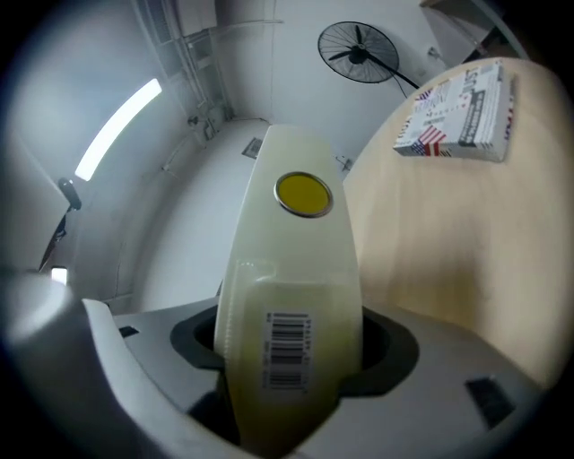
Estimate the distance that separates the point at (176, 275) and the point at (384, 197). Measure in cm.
roughly 256 centimeters
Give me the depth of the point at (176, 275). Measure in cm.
roughly 168 centimeters
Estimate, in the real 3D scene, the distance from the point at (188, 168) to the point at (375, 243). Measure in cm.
roughly 290 centimeters
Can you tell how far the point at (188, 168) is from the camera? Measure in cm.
roughly 200 centimeters
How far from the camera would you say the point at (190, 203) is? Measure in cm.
roughly 190 centimeters
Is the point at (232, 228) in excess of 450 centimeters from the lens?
no
